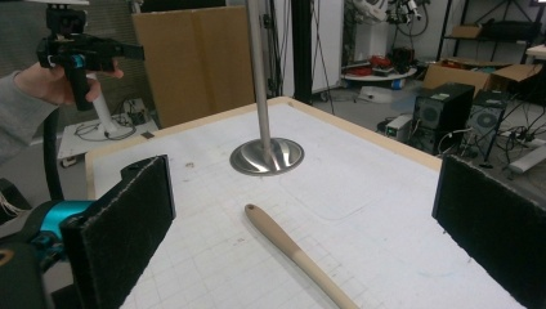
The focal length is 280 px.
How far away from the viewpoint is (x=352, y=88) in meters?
3.02

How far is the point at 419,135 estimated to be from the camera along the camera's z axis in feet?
5.62

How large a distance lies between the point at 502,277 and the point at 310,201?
1.193 feet

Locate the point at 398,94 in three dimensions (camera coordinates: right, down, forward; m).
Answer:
(1.231, -0.582, 2.733)

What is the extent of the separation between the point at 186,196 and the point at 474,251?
43.9 cm

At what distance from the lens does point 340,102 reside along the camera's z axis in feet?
8.77

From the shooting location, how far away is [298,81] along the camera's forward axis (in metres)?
1.63

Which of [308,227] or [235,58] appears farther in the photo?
[235,58]

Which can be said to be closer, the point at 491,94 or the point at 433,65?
the point at 491,94

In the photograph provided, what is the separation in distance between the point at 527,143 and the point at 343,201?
6.147 ft

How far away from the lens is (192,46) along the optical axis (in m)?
1.88

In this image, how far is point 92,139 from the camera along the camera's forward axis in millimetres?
2075

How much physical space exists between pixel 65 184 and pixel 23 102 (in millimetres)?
1605

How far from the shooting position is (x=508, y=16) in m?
2.60

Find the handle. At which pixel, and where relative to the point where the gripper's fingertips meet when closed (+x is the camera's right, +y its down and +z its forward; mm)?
(294, 251), offset (16, 108, 216)

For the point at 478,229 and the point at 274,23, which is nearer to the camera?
the point at 478,229

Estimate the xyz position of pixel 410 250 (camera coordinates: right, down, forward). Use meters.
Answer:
(0.165, 0.116, 0.335)

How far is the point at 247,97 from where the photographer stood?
7.318 feet
